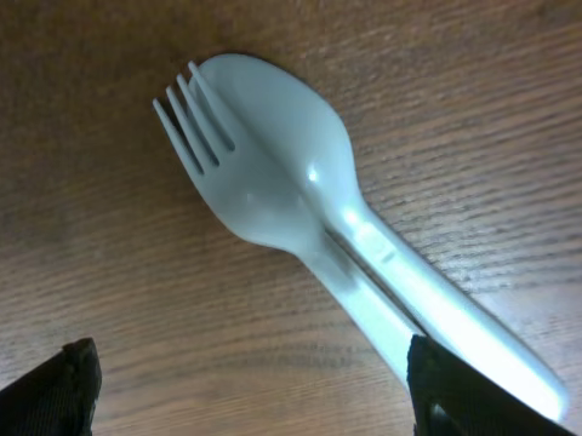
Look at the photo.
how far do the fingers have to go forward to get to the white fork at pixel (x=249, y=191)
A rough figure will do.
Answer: 0.03 metres in the pointing direction.
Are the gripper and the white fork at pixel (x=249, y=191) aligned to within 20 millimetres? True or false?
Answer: False
